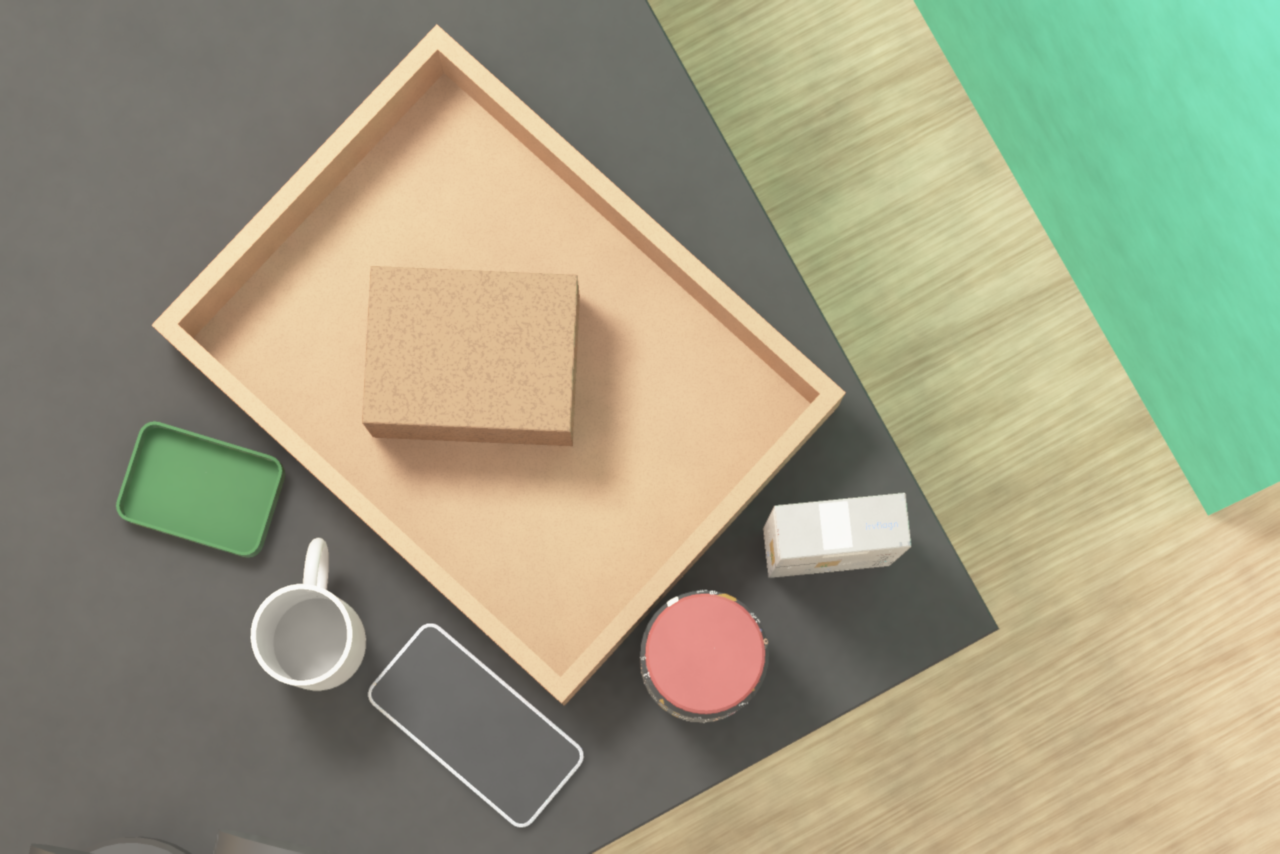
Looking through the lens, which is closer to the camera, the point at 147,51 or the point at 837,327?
the point at 147,51

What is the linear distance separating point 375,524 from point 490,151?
1.002 feet

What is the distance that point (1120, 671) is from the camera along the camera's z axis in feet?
9.416

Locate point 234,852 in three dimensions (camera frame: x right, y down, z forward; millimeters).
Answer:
(-232, 244, 1677)

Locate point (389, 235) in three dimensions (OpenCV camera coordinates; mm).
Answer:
(-187, -143, 2186)

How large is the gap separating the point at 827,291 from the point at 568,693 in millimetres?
934

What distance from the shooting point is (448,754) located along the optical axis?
2133 mm

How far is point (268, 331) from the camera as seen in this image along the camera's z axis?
2177mm

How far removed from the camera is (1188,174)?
7.715ft

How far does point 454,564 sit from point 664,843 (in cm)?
77.3

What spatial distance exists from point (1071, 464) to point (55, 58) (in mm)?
1151

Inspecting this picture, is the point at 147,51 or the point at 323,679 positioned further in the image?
the point at 147,51

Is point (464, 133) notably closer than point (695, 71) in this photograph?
Yes

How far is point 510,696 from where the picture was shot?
2.138 meters

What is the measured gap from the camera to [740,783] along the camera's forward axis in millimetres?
2856

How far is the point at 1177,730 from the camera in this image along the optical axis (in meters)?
2.863

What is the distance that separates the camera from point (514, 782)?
2131 mm
